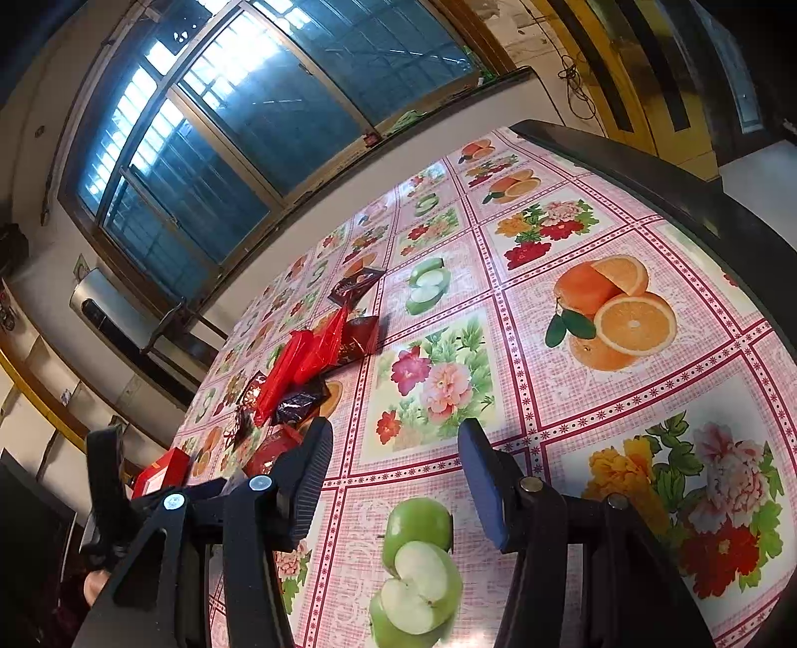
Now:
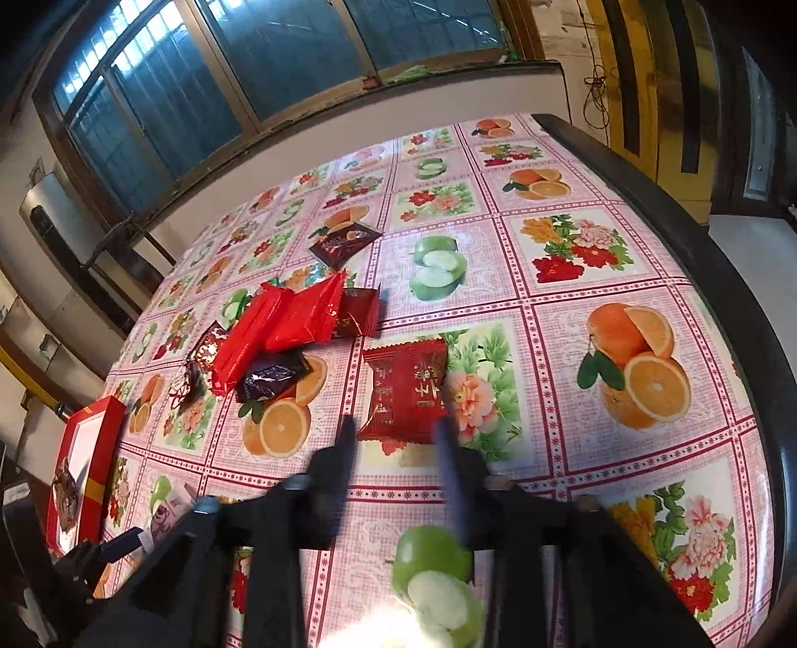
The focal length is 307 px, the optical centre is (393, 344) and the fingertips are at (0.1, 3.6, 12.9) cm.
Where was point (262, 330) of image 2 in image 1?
[289, 367]
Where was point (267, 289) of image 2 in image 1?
[293, 335]
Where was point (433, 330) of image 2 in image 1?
[421, 335]
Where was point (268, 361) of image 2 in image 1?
[296, 391]
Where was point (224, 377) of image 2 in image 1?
[262, 409]
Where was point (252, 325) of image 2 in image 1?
[282, 365]
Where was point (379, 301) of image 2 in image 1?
[380, 324]
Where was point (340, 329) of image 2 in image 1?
[350, 353]
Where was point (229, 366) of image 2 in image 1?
[265, 400]
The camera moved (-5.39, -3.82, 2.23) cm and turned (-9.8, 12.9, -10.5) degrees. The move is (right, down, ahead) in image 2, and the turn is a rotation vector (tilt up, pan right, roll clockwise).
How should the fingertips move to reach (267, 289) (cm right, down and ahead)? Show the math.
Match in image 1: (293, 335)
Lens distortion: too large to triangulate
Depth ~ 26.2 cm
Right of the camera ~ -11.7 cm
Down from the camera ~ -5.1 cm
Offset = (right, down, depth) - fingertips = (-11.7, -5.1, 26.2) - (0.1, 3.6, 12.9) = (-11.8, -8.7, 13.3) cm
If I closed now, would that point be between the fingertips? no
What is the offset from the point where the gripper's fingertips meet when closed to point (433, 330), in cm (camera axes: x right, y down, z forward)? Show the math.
Match in image 1: (421, 335)
Lens distortion: small
Without the rotation = (421, 335) rotated by (9.8, -12.9, 10.5) degrees = (358, 281)
Parallax in x = 358 - 433 = -75 px
Pixels from centre = 358 - 393 = -35 px
Depth = (focal length * move right - pixels from centre * move ahead) / parallax = (307 * (-5.39) - (-35) * 2.23) / (-75) = (-1654.73 - (-78.05)) / (-75) = -1576.68 / (-75) = 21.0 cm
Right of the camera = (x - centre x) * depth / focal length = (433 - 393) * 21.0 / 307 = 2.7 cm
Down from the camera = (y - centre y) * depth / focal length = (330 - 344) * 21.0 / 307 = -1.0 cm
Offset = (right, down, depth) - fingertips = (2.7, -1.0, 21.0) - (0.1, 3.6, 12.9) = (2.6, -4.6, 8.1) cm
If I closed now, would that point be between the fingertips? no
